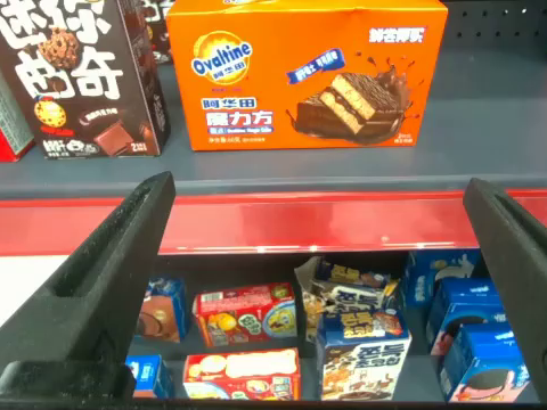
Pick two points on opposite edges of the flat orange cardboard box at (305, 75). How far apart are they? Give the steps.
Physical size ≈ 17.3 cm
Edge pixels: (177, 75), (432, 75)
Size in pixels = 432 − 177 = 255 px
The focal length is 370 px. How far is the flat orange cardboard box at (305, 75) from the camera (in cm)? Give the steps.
Depth = focal length × physical size / size in pixels = 370 × 17.3 / 255 = 25.1 cm
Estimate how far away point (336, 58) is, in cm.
24.6
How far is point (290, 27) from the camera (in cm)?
23.3
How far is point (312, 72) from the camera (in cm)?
25.1
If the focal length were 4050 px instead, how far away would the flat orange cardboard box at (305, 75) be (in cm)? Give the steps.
Depth = focal length × physical size / size in pixels = 4050 × 17.3 / 255 = 274.8 cm
